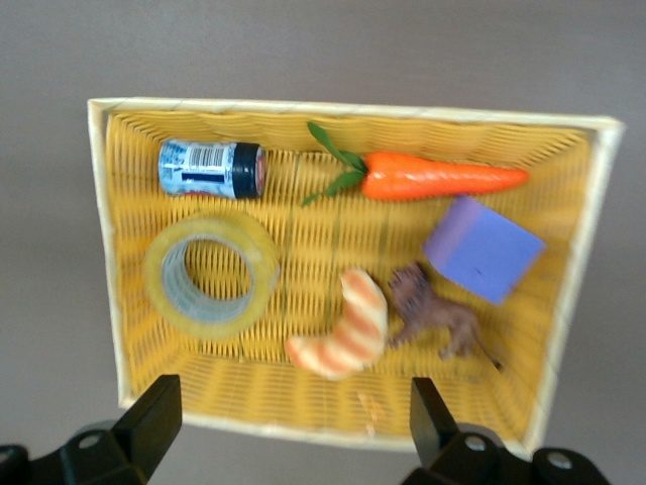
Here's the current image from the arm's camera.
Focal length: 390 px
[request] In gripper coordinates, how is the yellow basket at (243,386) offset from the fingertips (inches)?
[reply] Should be 2.7 in to the left, 4.3 in down and 8.5 in forward.
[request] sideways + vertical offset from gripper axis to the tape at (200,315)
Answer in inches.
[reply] Aligning the claw with the tape at (200,315) in the gripper's own frame takes 4.0 in to the left and 1.1 in down.
